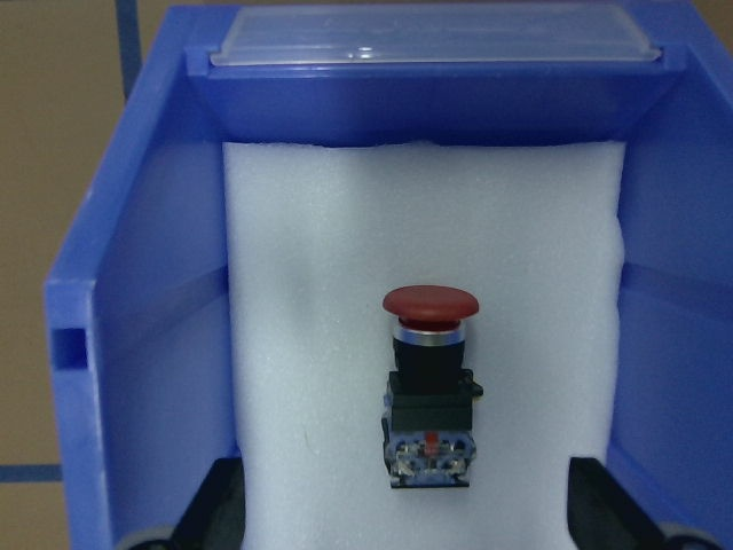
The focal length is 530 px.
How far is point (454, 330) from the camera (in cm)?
21.0
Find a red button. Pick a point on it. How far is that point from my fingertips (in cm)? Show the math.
Where the fingertips would meet: at (410, 467), depth ≈ 16.0 cm
Red button: at (424, 306), depth ≈ 20.4 cm
Forward = object depth - fingertip depth = 20.4 - 16.0 = 4.4 cm
Right of the fingertips ≈ 0.8 cm
Down from the fingertips ≈ -4.6 cm
Distance = √(forward² + right² + down²) = √(4.4² + 0.8² + (-4.6)²) = 6.4 cm
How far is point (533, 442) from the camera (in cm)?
24.9
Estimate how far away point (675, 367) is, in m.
0.201
